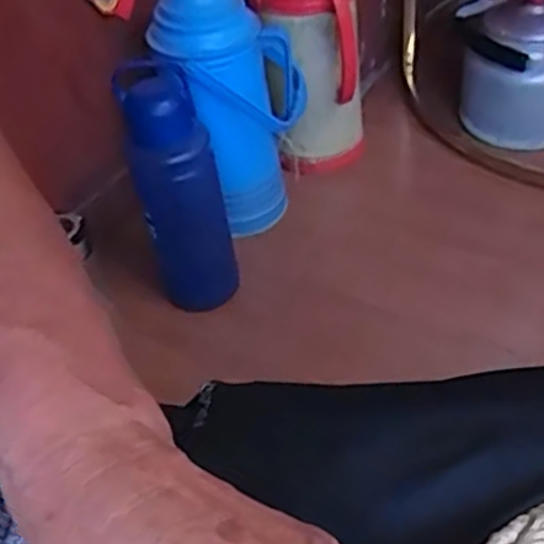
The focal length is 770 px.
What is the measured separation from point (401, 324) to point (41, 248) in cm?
81.3

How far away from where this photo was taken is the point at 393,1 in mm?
1407

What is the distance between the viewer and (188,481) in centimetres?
24.0

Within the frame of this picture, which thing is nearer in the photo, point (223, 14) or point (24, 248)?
point (24, 248)

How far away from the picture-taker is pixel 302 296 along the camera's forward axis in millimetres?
1123

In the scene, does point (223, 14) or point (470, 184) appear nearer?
point (223, 14)

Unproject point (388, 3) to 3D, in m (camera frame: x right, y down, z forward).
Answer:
(0.206, -0.458, 1.404)

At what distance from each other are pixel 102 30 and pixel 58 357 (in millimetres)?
902

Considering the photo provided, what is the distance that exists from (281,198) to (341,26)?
254mm

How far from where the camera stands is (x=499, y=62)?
1.226 meters

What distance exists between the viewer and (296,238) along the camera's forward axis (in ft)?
3.938

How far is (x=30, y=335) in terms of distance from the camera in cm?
27.2

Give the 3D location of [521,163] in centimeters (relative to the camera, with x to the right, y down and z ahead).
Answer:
(40.6, -17.4, 125.5)

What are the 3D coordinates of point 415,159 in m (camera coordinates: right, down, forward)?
(0.244, -0.186, 1.322)

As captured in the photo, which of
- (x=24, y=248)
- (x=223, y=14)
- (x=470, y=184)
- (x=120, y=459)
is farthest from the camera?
(x=470, y=184)

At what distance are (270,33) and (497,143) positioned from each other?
0.447 metres

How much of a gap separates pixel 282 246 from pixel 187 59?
11.79 inches

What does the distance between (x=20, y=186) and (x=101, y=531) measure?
0.178 meters

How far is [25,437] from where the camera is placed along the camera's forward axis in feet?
0.794

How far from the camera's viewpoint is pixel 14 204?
0.335 metres

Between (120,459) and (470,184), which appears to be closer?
(120,459)

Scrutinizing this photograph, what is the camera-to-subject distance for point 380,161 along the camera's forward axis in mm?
1331

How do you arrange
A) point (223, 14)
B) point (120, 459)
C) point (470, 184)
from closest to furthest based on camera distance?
point (120, 459)
point (223, 14)
point (470, 184)
